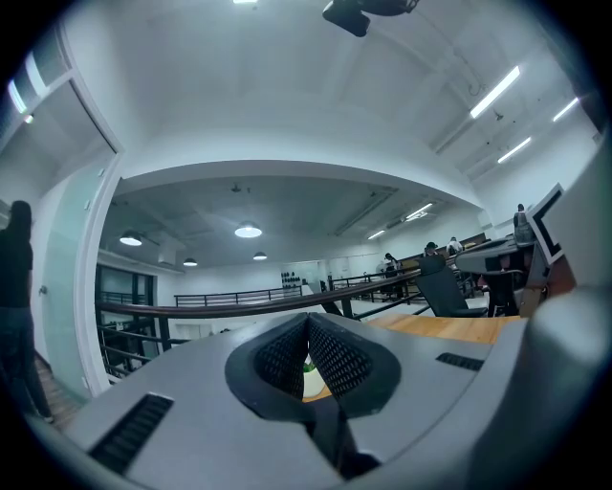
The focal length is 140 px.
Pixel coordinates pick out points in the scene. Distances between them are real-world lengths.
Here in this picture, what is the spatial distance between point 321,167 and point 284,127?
0.711 meters

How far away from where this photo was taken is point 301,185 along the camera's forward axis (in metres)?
3.337

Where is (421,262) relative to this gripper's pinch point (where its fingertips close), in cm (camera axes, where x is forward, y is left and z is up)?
(93.0, -98.0, -12.1)

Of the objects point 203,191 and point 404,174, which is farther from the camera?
point 203,191

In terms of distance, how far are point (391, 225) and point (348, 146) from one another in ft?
17.133

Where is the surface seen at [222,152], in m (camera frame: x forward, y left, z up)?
(1.118, 0.788, 0.848)

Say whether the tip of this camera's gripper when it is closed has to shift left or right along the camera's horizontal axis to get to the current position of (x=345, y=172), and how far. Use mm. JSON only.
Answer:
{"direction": "right", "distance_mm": 432}

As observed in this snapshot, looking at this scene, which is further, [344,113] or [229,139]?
[344,113]

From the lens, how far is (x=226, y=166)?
3.724ft

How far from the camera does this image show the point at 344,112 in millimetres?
1860

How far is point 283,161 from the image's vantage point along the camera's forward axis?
1.237 metres

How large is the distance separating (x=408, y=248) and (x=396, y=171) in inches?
203.72

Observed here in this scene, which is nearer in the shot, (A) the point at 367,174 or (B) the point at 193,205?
(A) the point at 367,174

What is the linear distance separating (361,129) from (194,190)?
11.765 feet

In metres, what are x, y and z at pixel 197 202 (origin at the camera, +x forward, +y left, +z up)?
(3.078, 2.743, 1.015)

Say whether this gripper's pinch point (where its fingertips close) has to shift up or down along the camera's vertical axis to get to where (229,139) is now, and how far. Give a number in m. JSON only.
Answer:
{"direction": "up", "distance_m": 1.118}

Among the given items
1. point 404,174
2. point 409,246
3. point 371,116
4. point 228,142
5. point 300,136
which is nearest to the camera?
point 228,142

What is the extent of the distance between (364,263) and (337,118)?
5.765 m

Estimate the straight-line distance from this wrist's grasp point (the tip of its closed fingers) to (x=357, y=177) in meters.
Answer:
1.775

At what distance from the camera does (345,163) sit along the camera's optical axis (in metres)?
1.427

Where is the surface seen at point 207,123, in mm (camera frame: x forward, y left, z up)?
(1209, 1167, 1401)

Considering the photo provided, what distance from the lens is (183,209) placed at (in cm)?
311.8

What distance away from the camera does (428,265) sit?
1.032 meters

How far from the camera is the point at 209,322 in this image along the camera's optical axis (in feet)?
16.405

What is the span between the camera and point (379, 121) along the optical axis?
6.844ft

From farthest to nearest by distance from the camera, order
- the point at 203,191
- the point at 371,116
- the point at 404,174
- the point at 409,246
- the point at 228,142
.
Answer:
the point at 409,246
the point at 203,191
the point at 371,116
the point at 404,174
the point at 228,142

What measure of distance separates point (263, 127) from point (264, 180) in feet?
5.486
